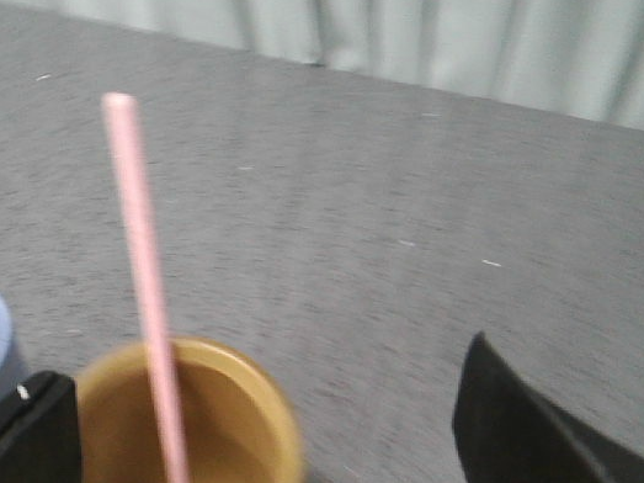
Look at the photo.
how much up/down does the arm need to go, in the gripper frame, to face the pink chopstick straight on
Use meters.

up 0.042

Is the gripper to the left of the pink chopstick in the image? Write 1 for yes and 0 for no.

0

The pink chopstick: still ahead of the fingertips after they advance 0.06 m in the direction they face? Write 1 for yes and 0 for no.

1

